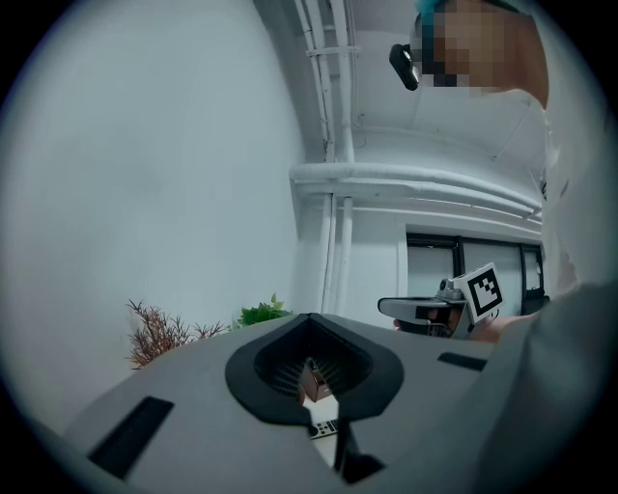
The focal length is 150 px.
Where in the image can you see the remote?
(326, 426)

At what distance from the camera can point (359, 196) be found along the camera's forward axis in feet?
4.300

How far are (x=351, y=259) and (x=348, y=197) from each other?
0.612 m

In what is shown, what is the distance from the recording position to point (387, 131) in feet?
5.069

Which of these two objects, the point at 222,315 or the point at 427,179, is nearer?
the point at 222,315

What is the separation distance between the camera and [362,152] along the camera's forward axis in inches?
59.21

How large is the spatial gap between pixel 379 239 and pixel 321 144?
4.350ft

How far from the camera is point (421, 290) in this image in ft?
4.910

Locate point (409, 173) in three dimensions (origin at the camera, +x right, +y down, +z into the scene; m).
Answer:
(0.810, -0.582, 0.951)

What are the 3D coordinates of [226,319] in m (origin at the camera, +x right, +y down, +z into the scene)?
(-0.354, 0.322, 0.549)

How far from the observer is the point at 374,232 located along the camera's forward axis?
143.6 centimetres

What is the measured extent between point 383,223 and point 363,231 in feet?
0.798

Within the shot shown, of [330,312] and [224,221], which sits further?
[330,312]

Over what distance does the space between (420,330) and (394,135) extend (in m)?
2.334

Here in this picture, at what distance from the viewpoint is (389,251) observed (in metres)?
1.363

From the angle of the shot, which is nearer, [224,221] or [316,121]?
[224,221]

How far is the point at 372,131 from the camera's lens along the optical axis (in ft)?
5.176

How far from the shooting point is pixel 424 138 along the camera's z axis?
4.750ft
